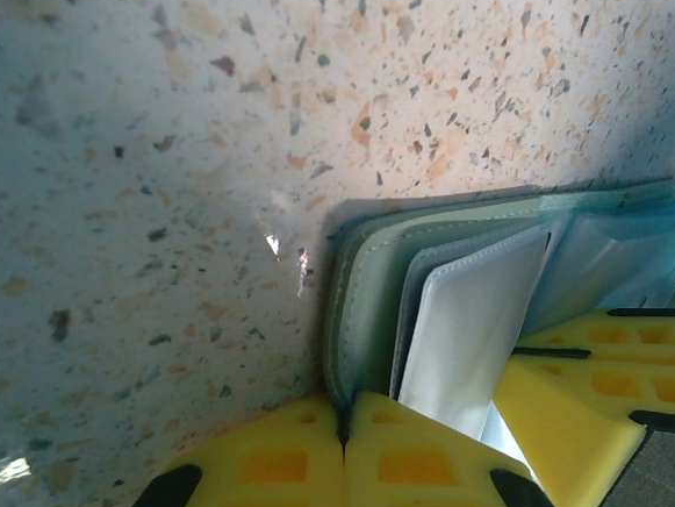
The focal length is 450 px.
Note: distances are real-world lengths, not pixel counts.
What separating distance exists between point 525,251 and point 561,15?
0.157 feet

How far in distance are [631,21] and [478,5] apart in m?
0.05

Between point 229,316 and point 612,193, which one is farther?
point 612,193

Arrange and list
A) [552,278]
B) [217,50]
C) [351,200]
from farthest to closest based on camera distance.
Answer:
[552,278] > [351,200] > [217,50]

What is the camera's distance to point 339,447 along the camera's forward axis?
0.224 ft

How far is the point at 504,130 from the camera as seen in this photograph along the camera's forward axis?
0.290ft

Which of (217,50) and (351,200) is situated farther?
(351,200)

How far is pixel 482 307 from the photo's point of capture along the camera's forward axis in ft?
0.32

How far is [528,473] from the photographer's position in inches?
2.41

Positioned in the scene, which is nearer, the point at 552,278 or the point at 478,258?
the point at 478,258

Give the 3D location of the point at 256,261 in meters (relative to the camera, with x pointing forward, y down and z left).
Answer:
(0.066, 0.001, 0.012)

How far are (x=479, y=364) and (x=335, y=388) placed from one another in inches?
1.64

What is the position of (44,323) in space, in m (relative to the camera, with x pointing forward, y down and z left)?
(0.052, 0.008, 0.034)

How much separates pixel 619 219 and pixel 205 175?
117 mm

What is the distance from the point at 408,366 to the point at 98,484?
0.06 m

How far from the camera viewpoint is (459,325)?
9.4cm

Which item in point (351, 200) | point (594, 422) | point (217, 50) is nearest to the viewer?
point (217, 50)

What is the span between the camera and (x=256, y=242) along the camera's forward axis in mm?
65

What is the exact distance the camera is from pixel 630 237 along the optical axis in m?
0.13

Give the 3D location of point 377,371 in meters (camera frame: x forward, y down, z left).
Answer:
(0.089, 0.023, -0.008)

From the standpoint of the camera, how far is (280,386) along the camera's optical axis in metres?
0.08

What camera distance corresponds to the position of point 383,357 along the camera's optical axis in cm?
8.8
